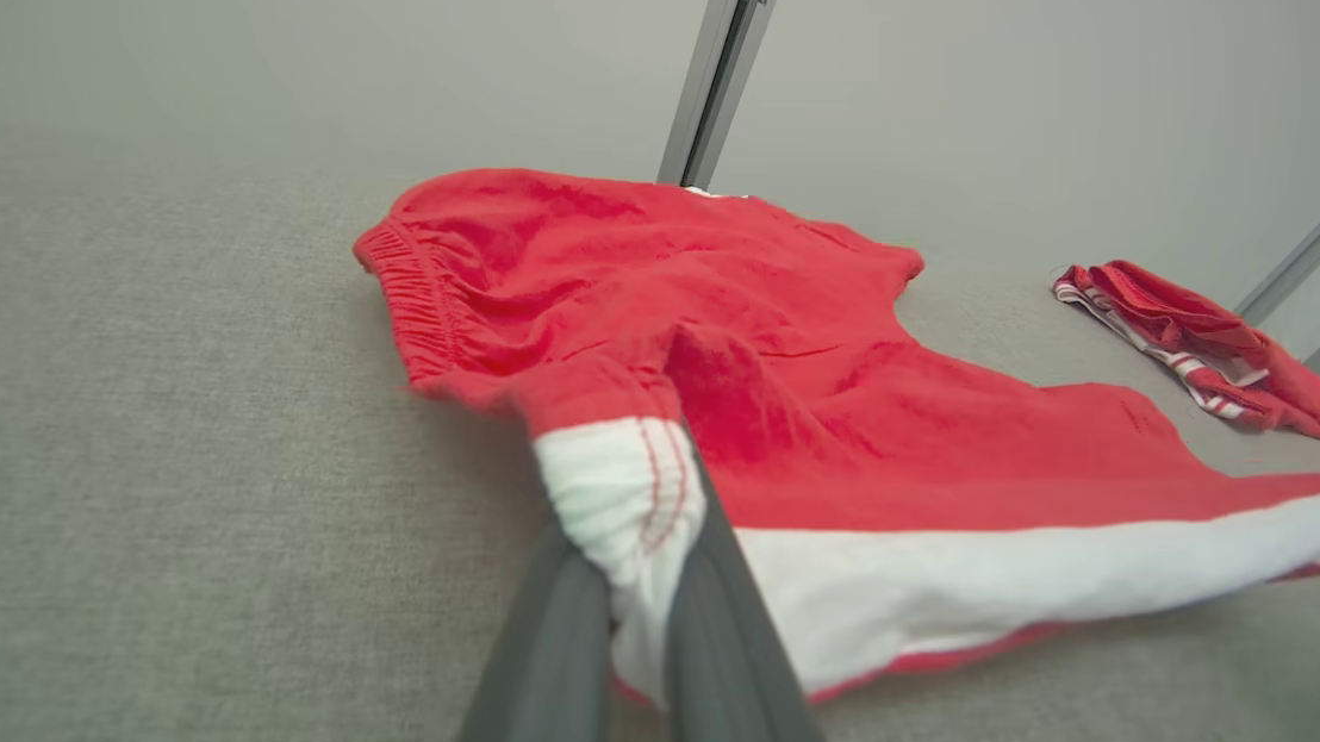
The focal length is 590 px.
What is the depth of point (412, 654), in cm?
13.7
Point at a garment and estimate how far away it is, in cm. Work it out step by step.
Location: (1249, 381)
Edge pixels: (1192, 395), (1245, 324)
Apparent size = sqrt((1245 - 1192)^2 + (395 - 324)^2) = 89 px
Real size ≈ 5.8 cm
Distance from the camera = focal length * real size / apparent size = 590 * 5.8 / 89 = 38.4 cm
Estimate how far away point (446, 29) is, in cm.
54.3
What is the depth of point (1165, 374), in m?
0.385
